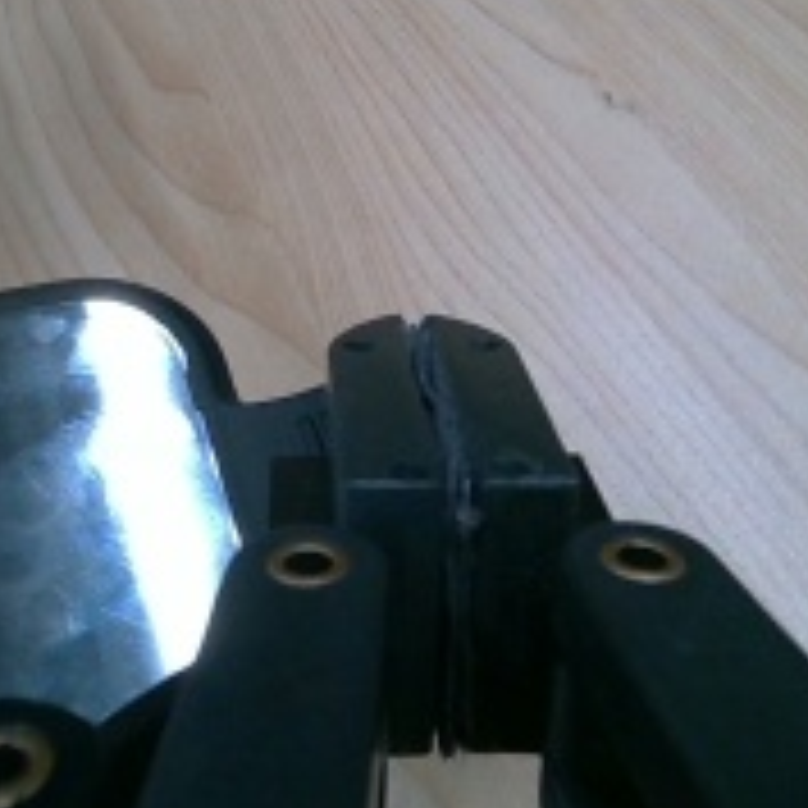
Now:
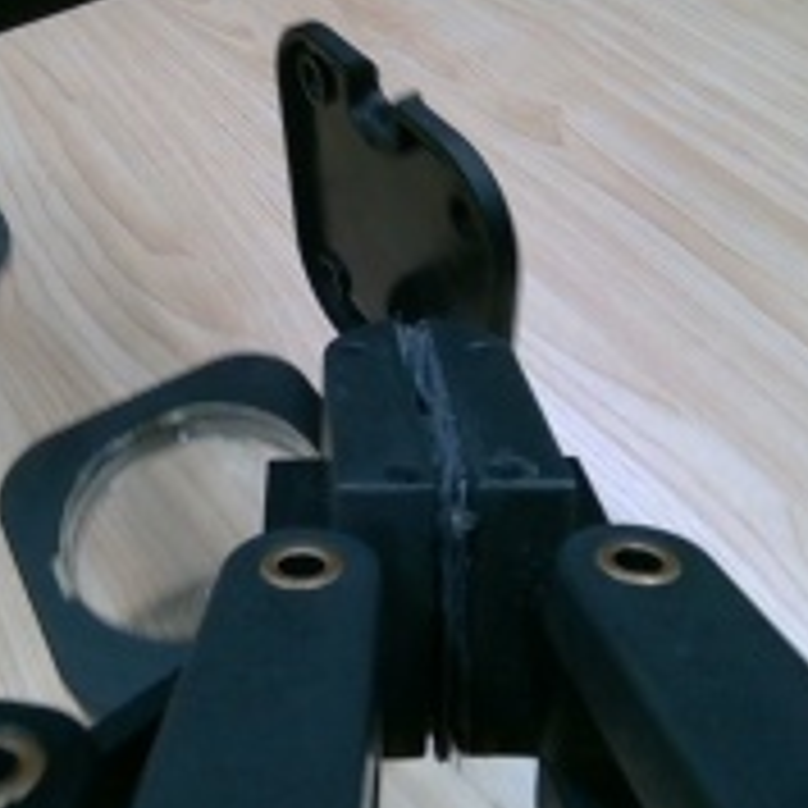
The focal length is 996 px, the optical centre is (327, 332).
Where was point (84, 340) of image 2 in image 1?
[49, 209]
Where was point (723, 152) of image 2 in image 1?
out of view
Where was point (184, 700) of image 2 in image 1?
on the gripper
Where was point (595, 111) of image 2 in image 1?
out of view
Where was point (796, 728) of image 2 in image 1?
on the gripper
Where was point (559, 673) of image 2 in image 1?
on the gripper
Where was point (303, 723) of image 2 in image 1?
on the gripper
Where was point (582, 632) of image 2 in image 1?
on the gripper
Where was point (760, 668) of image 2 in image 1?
on the gripper
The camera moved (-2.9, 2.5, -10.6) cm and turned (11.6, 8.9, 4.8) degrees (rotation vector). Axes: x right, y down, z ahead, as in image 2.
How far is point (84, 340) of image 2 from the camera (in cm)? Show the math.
In image 1: (49, 209)
Lens distortion: small
With the camera's turn undone = (49, 209) rotated by (-11.6, -8.9, -4.8) degrees = (-128, 442)
Parallax in x = -128 - 84 = -212 px
Pixels from centre = -128 - 327 = -455 px
Depth = (focal length · move right - pixels from centre · move ahead) / parallax = (996 · (-2.9) - (-455) · (-10.6)) / (-212) = (-2888.4 - 4823) / (-212) = -7711.4 / (-212) = 36.4 cm
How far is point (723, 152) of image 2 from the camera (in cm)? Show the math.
In image 1: out of view, so can't triangulate
Depth ≈ 40.4 cm
